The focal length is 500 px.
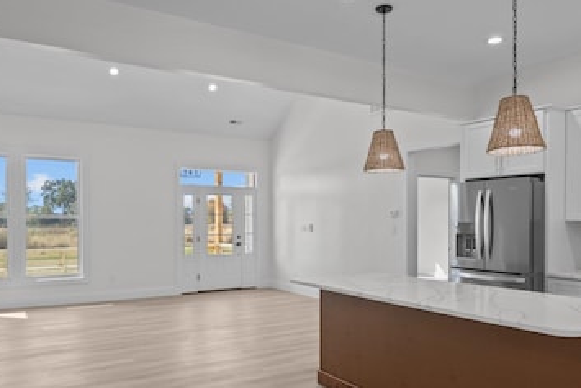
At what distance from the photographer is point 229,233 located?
9.86m

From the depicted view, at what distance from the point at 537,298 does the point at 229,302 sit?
20.2 ft

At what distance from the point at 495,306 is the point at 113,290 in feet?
24.4

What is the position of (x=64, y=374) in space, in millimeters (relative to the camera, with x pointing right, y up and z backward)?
(-1955, -1572, -4342)

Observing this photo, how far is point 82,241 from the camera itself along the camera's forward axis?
27.8 feet

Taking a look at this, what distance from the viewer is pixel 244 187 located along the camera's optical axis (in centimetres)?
1010

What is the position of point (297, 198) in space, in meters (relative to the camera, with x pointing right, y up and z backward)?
(0.13, -0.12, -9.37)

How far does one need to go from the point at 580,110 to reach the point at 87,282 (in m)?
7.48

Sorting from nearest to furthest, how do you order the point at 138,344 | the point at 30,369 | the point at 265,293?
the point at 30,369 → the point at 138,344 → the point at 265,293

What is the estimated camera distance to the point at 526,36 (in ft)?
14.5

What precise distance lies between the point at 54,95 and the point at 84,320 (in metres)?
3.40

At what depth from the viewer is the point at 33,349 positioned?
5222 millimetres

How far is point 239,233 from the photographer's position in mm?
9940

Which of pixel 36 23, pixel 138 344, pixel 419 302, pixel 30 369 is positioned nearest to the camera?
pixel 419 302

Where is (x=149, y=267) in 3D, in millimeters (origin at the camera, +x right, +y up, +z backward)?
(-2484, -1332, -8983)

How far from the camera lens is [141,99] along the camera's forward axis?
835cm

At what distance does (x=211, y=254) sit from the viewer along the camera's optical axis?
9.65 m

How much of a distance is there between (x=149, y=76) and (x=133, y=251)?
118 inches

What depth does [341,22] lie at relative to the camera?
4.20 metres

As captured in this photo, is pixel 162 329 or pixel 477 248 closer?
pixel 477 248

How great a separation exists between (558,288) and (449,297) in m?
1.98

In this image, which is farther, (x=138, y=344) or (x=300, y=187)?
(x=300, y=187)

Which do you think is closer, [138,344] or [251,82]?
[251,82]
